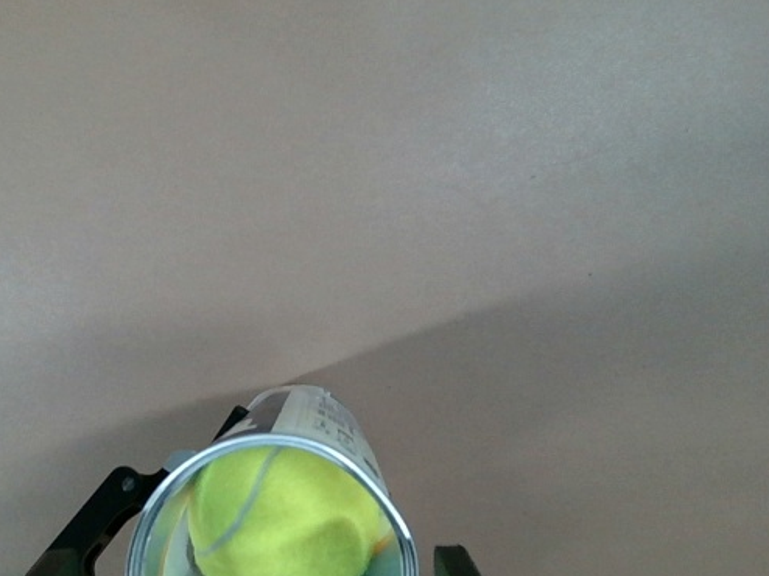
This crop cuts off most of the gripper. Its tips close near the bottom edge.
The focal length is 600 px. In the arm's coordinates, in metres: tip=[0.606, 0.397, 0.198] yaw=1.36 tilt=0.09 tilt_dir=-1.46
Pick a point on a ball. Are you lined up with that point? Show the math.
Ball: at (285, 530)
Spot straight below the gripper: (268, 519)
Offset right in the image ≈ 0.005 m
Offset up in the image ≈ -0.003 m
Image right, in the arm's axes = (cos(yaw), sin(yaw)) = (cos(1.36), sin(1.36)) = (0.209, 0.978)
Image up, in the arm's axes = (-sin(yaw), cos(yaw)) = (-0.978, 0.209)
Move = offset right × image right + offset up × image up = 0.005 × (0.209, 0.978) + (-0.003) × (-0.978, 0.209) = (0.004, 0.004) m
New position = tip + move = (0.606, 0.397) + (0.004, 0.004) = (0.610, 0.401) m
Distance to move = √(0.004² + 0.004²) = 0.006 m
Lined up (within 0.02 m)? 0.006 < 0.02, so yes
